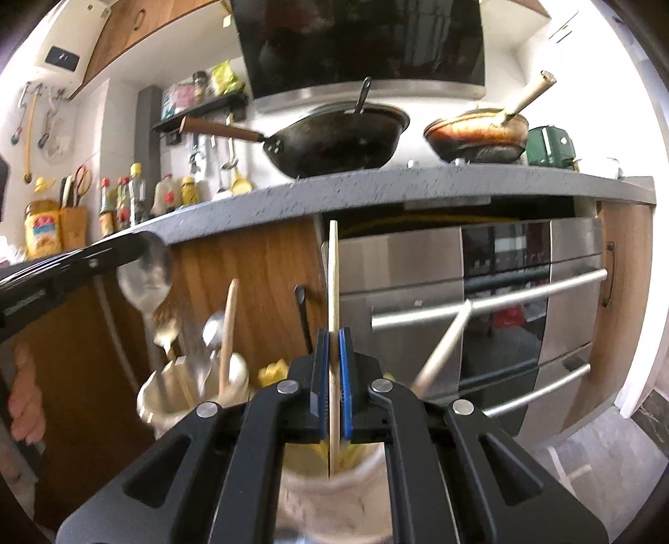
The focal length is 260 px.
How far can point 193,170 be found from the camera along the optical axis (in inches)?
32.36

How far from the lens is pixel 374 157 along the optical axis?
20.98 inches

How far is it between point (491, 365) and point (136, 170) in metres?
1.04

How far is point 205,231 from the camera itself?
0.32 m

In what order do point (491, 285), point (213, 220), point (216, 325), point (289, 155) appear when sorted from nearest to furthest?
1. point (216, 325)
2. point (213, 220)
3. point (491, 285)
4. point (289, 155)

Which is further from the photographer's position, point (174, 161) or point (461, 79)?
point (174, 161)

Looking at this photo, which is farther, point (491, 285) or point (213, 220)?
point (491, 285)

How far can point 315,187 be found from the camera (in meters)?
0.30

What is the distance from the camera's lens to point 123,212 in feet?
2.02

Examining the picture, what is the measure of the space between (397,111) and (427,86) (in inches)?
18.58

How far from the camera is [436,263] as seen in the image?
0.34 metres

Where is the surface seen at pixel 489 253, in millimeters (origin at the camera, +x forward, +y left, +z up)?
(335, -239, 31)

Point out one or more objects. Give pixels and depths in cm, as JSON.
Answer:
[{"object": "flat wooden stick", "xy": [333, 273], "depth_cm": 14.9}, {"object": "metal spoon", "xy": [147, 267], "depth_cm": 13.8}]

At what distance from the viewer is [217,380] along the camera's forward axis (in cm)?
16.4

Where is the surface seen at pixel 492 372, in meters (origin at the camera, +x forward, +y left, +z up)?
(0.377, -0.293, -0.178)

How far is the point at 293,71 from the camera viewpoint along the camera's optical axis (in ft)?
2.21

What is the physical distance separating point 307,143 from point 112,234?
2.125ft

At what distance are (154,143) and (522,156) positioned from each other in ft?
5.03
